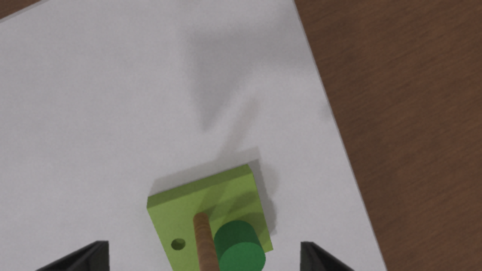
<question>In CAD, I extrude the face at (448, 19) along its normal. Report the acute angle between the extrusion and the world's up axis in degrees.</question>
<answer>0</answer>
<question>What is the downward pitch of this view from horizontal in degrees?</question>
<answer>68</answer>
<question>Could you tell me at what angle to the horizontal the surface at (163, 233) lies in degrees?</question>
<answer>0</answer>
